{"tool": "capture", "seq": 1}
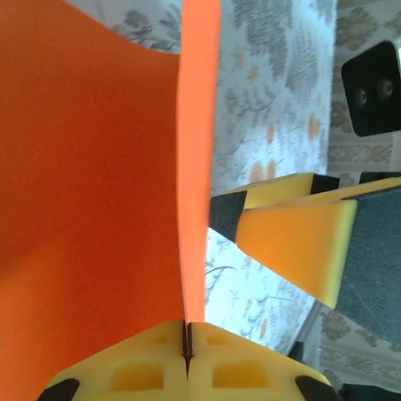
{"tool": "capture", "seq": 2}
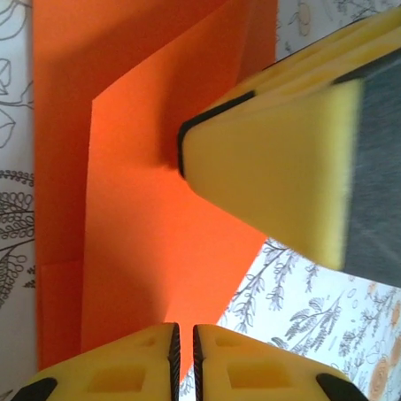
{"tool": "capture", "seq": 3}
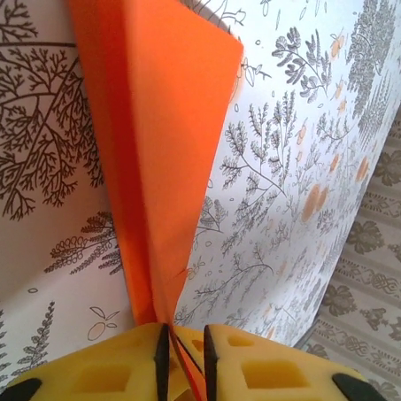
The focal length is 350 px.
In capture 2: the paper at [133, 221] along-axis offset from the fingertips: 2 cm
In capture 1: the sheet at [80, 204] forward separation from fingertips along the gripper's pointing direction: 5 cm
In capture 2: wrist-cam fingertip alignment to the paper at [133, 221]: 2 cm left, 3 cm up
